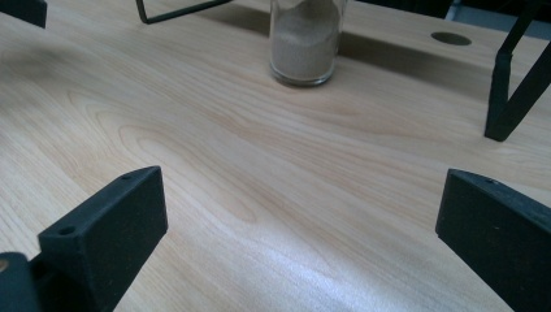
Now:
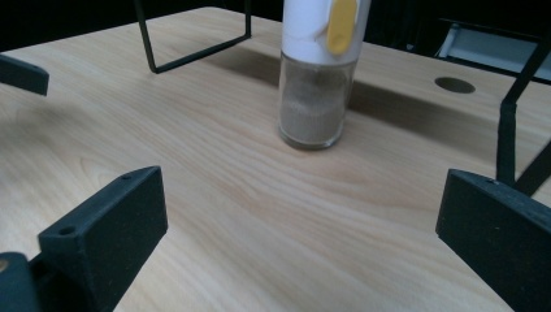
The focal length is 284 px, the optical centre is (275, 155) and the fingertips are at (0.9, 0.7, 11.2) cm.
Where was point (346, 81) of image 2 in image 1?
[337, 10]
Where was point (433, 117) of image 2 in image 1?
[427, 64]
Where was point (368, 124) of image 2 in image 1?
[360, 68]
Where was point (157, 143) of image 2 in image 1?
[147, 80]
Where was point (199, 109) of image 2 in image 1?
[190, 54]
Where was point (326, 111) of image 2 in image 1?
[318, 41]
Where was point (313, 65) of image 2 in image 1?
out of view
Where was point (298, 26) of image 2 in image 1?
out of view
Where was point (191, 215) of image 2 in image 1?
[179, 138]
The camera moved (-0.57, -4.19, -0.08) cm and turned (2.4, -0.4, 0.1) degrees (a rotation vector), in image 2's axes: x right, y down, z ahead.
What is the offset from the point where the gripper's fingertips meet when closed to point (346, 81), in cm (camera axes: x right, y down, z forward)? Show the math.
Same point in image 1: (337, 10)
Lens distortion: small
Without the rotation = (337, 10) rotated by (-2.4, 0.4, -0.1) degrees = (338, 24)
Shift in y = 24 − 81 = -57 px
Pixels from centre = 24 − 155 = -131 px
Depth = (focal length × move down − pixels from centre × move ahead) ÷ shift = (284 × (-4.19) − (-131) × (-0.08)) ÷ (-57) = (-1189.96 − 10.48) ÷ (-57) = -1200.44 ÷ (-57) = 21.1 cm
Right of the camera = (x − centre x) × depth ÷ focal length = (346 − 275) × 21.1 ÷ 284 = 5.3 cm
Down from the camera = (y − centre y) × depth ÷ focal length = (81 − 155) × 21.1 ÷ 284 = -5.5 cm
From the fingertips = (right, down, depth) − fingertips = (5.3, -5.5, 21.1) − (0.9, 0.7, 11.2) = (4.4, -6.2, 9.9) cm
Between the fingers? no
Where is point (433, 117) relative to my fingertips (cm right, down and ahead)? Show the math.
Same point in image 1: (427, 64)
Lens distortion: small
Without the rotation = (427, 64) rotated by (-2.4, 0.4, -0.1) degrees = (428, 76)
Shift in y = 76 − 117 = -41 px
Pixels from centre = 76 − 155 = -79 px
Depth = (focal length × move down − pixels from centre × move ahead) ÷ shift = (284 × (-4.19) − (-79) × (-0.08)) ÷ (-41) = (-1189.96 − 6.32) ÷ (-41) = -1196.28 ÷ (-41) = 29.2 cm
Right of the camera ≈ 16.4 cm
Down from the camera ≈ -4.0 cm
From the fingertips = (right, down, depth) − fingertips = (16.4, -4.0, 29.2) − (0.9, 0.7, 11.2) = (15.5, -4.7, 18.0) cm
Between the fingers? no
